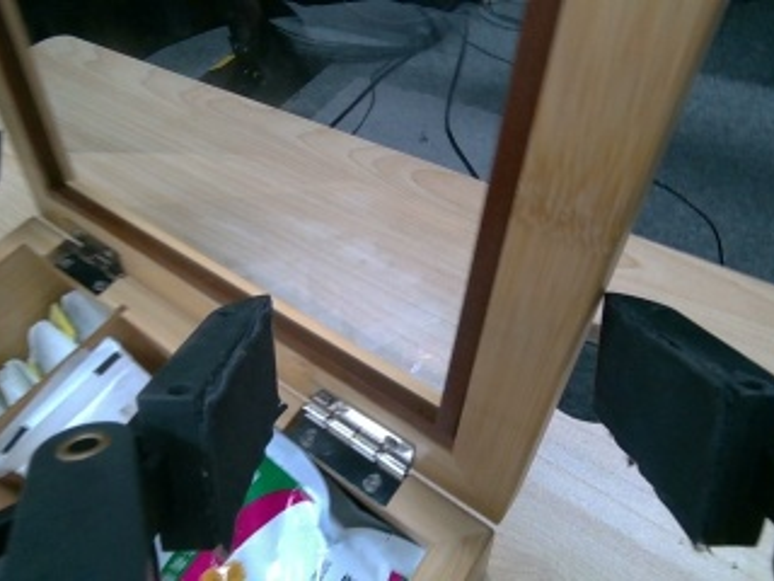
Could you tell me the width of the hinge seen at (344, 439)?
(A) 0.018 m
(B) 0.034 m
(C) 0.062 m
A
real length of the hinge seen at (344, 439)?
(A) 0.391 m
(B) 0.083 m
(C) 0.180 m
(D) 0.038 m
D
